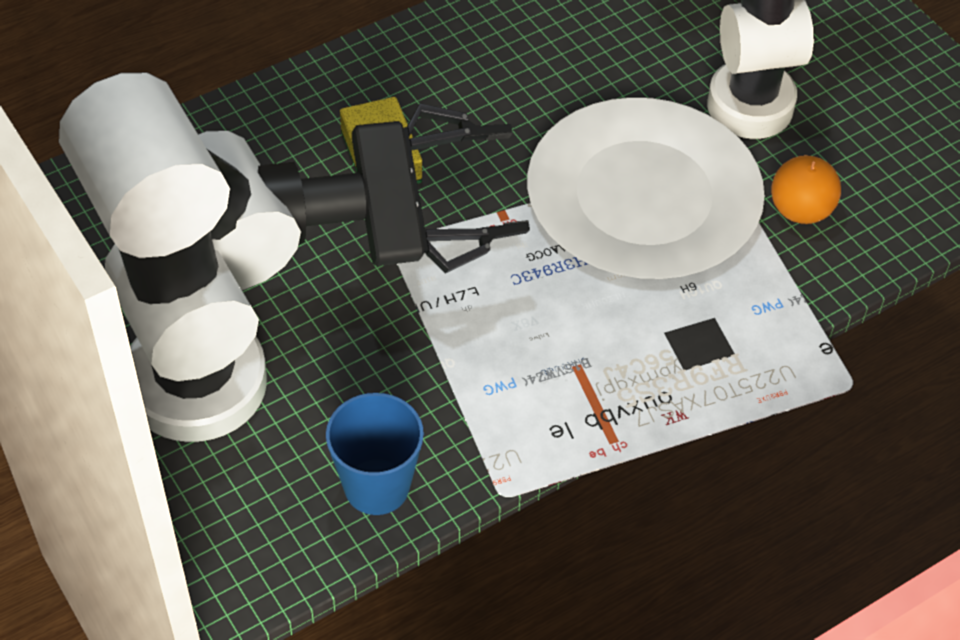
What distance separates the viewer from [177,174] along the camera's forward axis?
136.9 centimetres

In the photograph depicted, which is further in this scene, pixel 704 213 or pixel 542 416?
pixel 704 213

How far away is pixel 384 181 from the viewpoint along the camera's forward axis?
1664 millimetres

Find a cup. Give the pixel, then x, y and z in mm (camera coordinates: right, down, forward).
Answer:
(374, 448), at (-100, 122, 1638)

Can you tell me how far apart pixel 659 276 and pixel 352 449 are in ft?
1.234

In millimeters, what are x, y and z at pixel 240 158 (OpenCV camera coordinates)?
(-225, -151, 1621)

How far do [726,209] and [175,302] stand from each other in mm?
624

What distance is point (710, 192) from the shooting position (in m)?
1.854

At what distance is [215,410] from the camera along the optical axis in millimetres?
1640

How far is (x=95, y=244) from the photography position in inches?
70.78

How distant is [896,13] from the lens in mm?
2031

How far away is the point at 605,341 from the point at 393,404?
262 mm

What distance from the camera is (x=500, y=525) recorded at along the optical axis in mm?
2488

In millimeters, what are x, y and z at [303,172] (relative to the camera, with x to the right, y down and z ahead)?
(-190, -159, 1863)

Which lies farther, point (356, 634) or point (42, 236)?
point (356, 634)

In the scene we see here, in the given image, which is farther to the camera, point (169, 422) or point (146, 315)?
point (169, 422)

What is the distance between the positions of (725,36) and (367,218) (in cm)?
46.3

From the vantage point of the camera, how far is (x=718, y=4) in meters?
2.032
